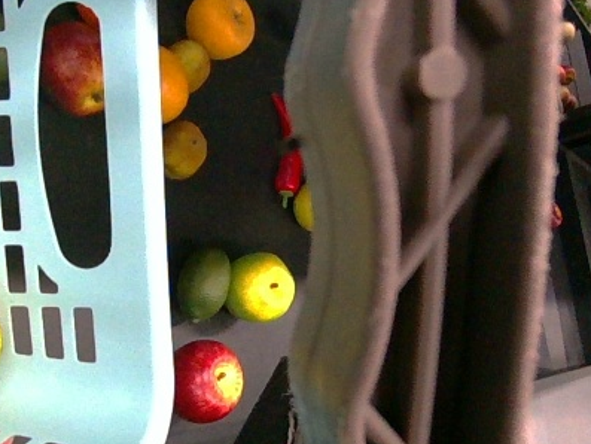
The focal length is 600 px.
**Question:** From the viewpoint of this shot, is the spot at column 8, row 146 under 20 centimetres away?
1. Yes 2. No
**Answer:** 2

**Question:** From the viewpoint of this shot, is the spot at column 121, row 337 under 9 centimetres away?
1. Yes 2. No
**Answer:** 2

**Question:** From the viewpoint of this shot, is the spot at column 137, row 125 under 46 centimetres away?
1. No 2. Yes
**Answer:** 2

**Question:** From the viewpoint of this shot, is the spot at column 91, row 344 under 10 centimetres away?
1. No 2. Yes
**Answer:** 1

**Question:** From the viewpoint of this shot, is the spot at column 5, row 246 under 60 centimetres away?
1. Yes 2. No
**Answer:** 1

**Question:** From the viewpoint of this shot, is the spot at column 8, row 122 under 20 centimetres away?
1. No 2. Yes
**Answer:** 1

